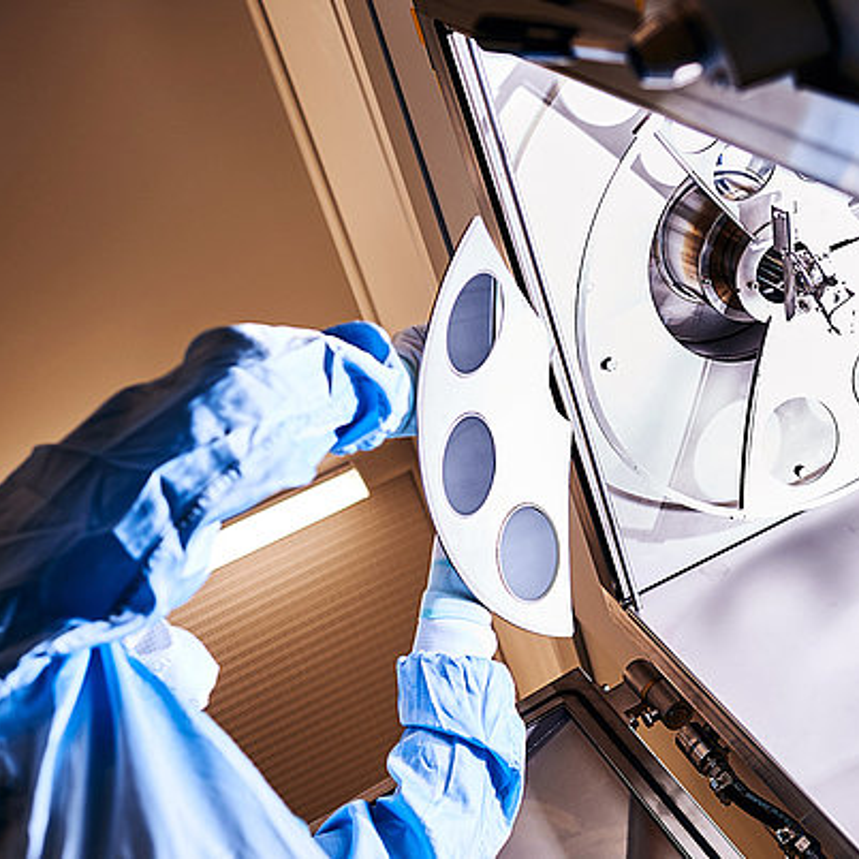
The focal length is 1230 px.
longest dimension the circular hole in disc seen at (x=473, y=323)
0.11 metres
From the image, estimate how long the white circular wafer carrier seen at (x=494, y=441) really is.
0.41 metres
